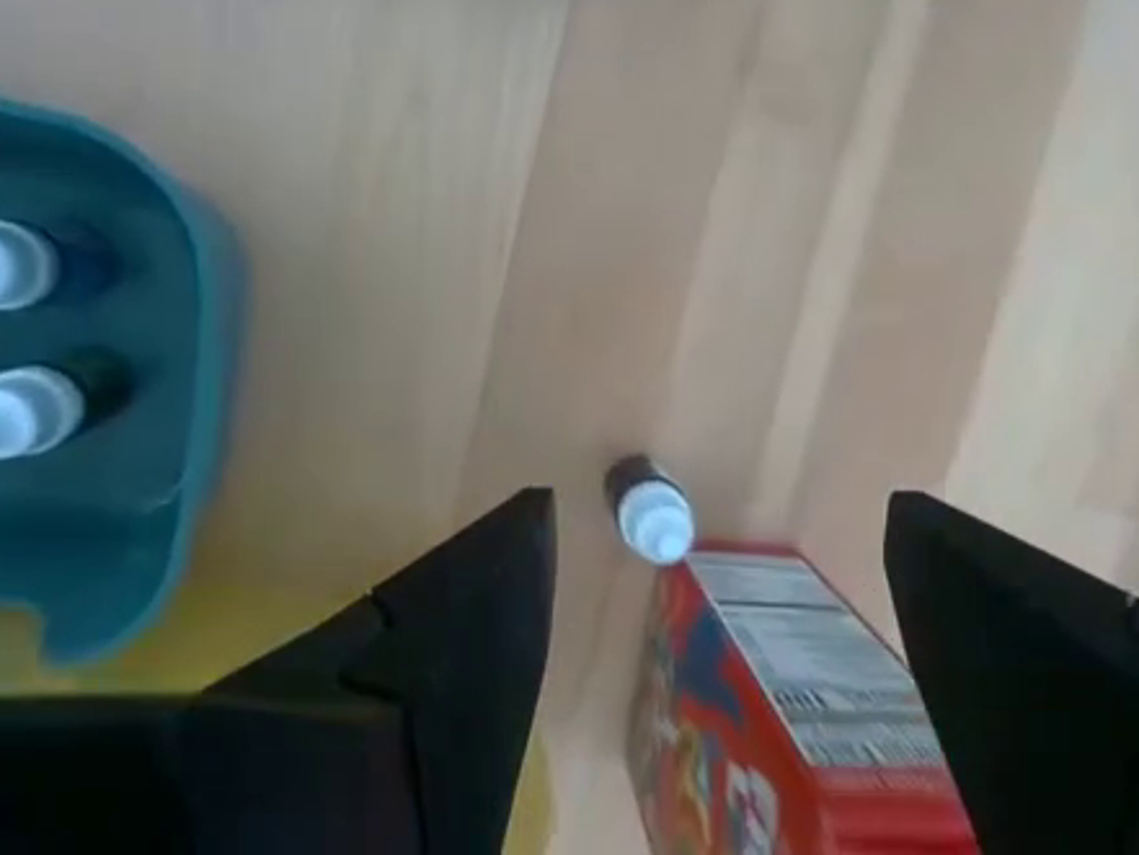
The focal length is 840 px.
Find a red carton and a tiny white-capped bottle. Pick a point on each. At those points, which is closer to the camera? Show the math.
Red carton: at (799, 685), depth: about 16.7 cm
Tiny white-capped bottle: at (649, 520), depth: about 19.7 cm
Depths: 16.7 < 19.7
Closer to the camera: red carton
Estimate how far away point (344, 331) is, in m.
0.21
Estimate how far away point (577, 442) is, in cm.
23.1
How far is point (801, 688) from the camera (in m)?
0.17
